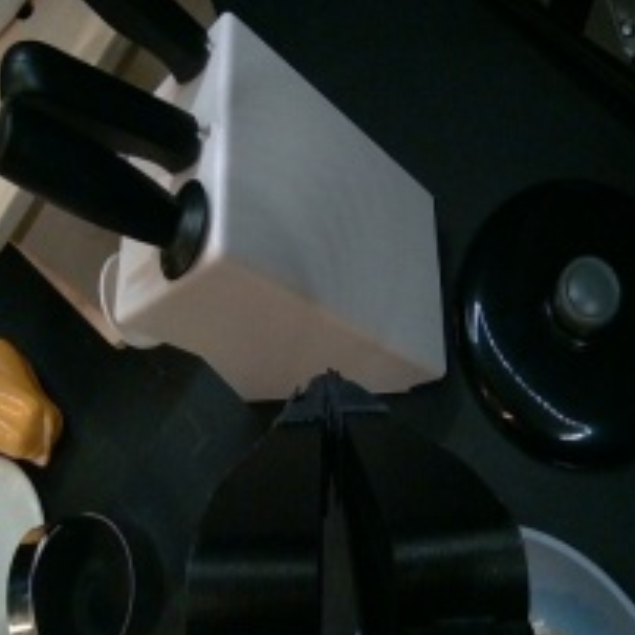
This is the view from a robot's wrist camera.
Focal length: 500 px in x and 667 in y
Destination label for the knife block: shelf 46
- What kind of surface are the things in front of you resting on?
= A dark, flat countertop
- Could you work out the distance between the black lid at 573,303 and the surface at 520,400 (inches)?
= 1.5
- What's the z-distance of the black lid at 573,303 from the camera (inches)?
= 8.2
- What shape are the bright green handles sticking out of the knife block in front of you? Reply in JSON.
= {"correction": "The handles are black, not bright green", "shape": "long and rounded"}
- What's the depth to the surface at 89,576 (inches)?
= 9.9
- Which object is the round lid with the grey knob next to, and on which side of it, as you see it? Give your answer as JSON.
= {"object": "lid with grey knob", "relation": "to the right of", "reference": "knife block"}
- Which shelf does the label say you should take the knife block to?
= The label says the knife block should go to shelf 46.
